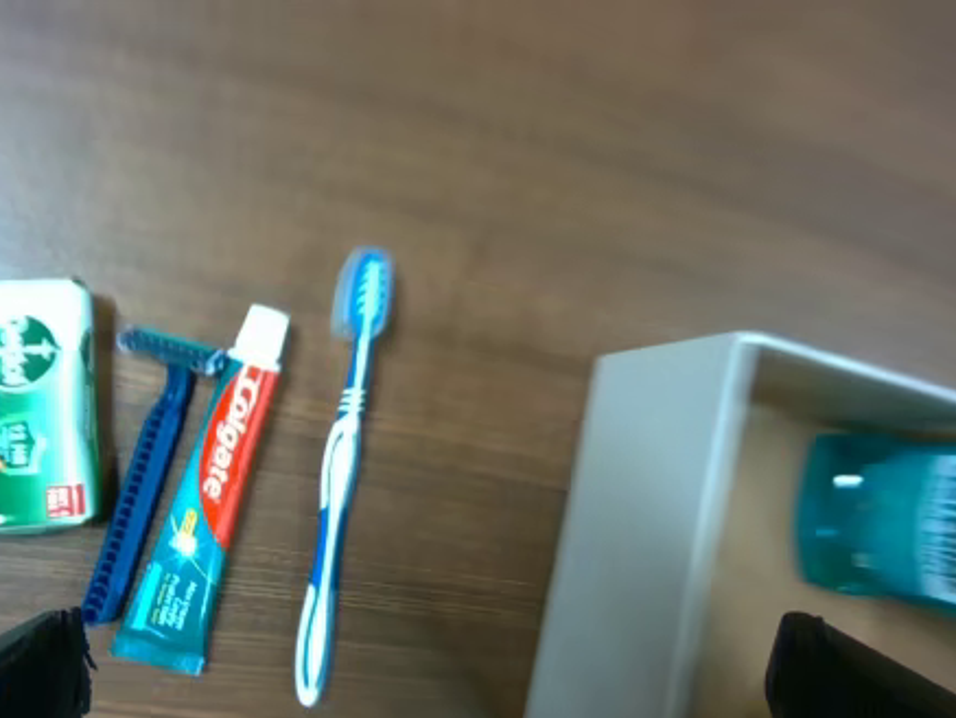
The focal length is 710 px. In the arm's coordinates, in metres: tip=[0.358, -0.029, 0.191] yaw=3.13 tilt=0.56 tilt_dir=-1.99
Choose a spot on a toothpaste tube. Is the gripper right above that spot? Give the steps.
Toothpaste tube: at (160, 638)
Going straight down, the gripper lands at: (310, 502)
Gap right in the image ≈ -0.057 m
Gap up in the image ≈ -0.051 m
Image right, in the arm's axes = (cos(yaw), sin(yaw)) = (cos(3.13), sin(3.13)) = (-1.000, 0.012)
Image up, in the arm's axes = (-sin(yaw), cos(yaw)) = (-0.012, -1.000)
Move = gap right * image right + gap up * image up = -0.057 * (-1.000, 0.012) + (-0.051) * (-0.012, -1.000) = (0.058, 0.050) m
New position = tip + move = (0.358, -0.029) + (0.058, 0.050) = (0.416, 0.021) m
Length of the move = sqrt(0.058^2 + 0.050^2) = 0.077 m
Lined up (within 0.02 m)? 0.077 >= 0.02, so no
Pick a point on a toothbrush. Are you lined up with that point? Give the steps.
Toothbrush: at (366, 276)
Going straight down, the gripper lands at: (310, 502)
Gap right in the image ≈ 0.019 m
Gap up in the image ≈ 0.092 m
Image right, in the arm's axes = (cos(yaw), sin(yaw)) = (cos(3.13), sin(3.13)) = (-1.000, 0.012)
Image up, in the arm's axes = (-sin(yaw), cos(yaw)) = (-0.012, -1.000)
Move = gap right * image right + gap up * image up = 0.019 * (-1.000, 0.012) + 0.092 * (-0.012, -1.000) = (-0.020, -0.092) m
New position = tip + move = (0.358, -0.029) + (-0.020, -0.092) = (0.338, -0.121) m
Length of the move = sqrt((-0.020)^2 + (-0.092)^2) = 0.094 m
Lined up (within 0.02 m)? 0.094 >= 0.02, so no
